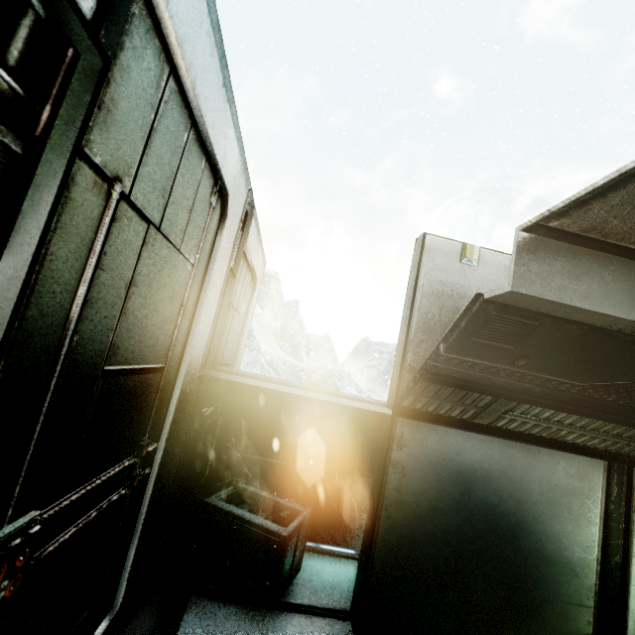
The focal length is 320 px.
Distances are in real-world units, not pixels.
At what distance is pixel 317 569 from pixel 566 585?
1721 millimetres

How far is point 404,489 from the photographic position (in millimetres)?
2109

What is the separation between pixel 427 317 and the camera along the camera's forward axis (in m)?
2.29

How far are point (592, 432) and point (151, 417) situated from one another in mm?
2610

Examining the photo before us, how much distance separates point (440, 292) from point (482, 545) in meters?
1.72

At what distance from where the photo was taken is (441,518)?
2109 millimetres

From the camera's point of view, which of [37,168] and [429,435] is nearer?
[37,168]

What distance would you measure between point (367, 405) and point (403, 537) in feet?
2.85

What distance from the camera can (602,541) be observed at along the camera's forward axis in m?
2.20

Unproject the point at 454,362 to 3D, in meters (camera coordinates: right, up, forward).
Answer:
(0.79, -0.26, 1.83)

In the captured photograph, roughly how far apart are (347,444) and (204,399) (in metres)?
1.79

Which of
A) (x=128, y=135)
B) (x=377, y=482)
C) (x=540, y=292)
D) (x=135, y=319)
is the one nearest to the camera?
(x=128, y=135)

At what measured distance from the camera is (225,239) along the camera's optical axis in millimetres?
1911

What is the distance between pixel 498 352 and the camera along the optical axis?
161cm

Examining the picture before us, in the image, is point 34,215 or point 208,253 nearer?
point 34,215

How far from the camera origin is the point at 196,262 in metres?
1.59

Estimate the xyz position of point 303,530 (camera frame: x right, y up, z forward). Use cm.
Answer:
(-11, -158, 236)

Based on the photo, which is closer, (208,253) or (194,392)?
(208,253)

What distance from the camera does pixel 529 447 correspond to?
2232 mm

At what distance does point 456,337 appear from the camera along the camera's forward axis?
1.58 meters

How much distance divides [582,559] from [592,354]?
5.43 feet

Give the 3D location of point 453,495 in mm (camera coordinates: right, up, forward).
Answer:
(918, -1199, 2137)

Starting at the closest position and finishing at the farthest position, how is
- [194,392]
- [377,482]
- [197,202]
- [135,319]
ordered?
[135,319], [197,202], [194,392], [377,482]
